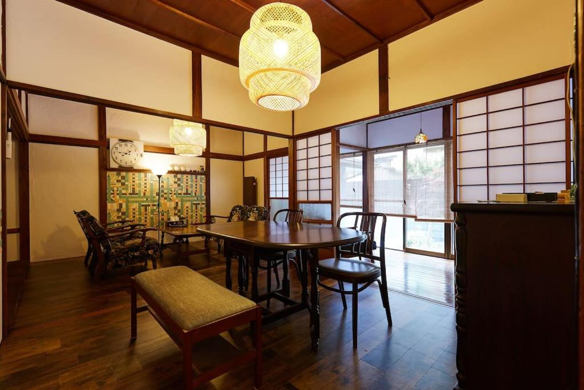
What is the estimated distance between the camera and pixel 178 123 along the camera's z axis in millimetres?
4406

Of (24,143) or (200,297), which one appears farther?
(24,143)

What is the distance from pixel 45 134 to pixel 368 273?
5597 millimetres

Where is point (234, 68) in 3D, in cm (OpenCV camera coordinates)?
(-80, -178, 368)

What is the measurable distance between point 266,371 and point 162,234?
429cm

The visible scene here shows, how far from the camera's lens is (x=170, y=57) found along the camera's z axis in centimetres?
311

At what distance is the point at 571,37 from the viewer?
2.03m

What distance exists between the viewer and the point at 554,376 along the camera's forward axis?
3.19ft

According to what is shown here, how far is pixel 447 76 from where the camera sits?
104 inches

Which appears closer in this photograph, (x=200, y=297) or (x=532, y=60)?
(x=200, y=297)

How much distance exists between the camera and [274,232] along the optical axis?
7.14ft

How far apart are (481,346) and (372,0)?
2883 mm

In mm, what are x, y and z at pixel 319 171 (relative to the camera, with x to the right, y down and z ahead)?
(439, -371, 4152)

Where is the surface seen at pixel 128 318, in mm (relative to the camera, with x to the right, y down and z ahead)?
(-1476, 1109, 2357)

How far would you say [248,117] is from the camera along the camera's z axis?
149 inches

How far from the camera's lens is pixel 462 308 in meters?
1.18

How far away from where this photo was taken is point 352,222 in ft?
20.0

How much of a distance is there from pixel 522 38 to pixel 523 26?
0.10 m

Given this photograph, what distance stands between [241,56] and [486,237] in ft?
6.31

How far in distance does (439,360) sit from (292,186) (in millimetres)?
3262

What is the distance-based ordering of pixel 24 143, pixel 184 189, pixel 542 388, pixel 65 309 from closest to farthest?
pixel 542 388, pixel 65 309, pixel 24 143, pixel 184 189

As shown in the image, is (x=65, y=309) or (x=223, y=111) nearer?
(x=65, y=309)

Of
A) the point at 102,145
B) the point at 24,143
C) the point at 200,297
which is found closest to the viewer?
the point at 200,297
